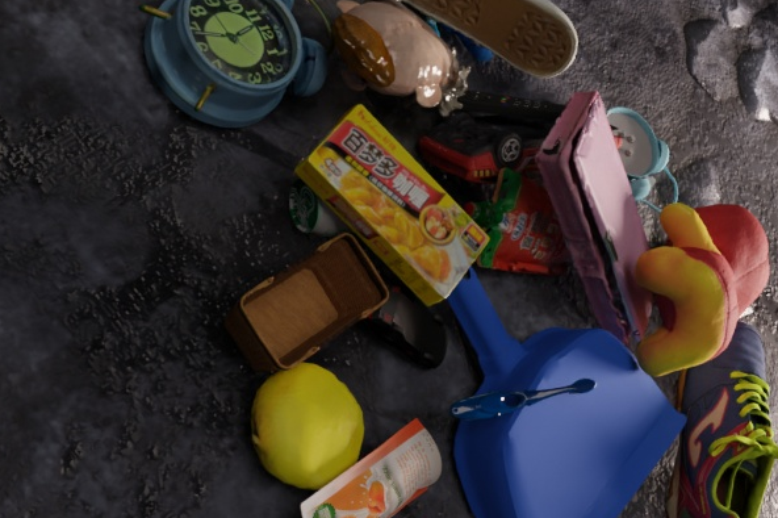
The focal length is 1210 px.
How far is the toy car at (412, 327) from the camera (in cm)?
96.9
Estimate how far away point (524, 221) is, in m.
1.025
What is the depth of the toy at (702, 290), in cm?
111.7
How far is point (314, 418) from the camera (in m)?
0.869
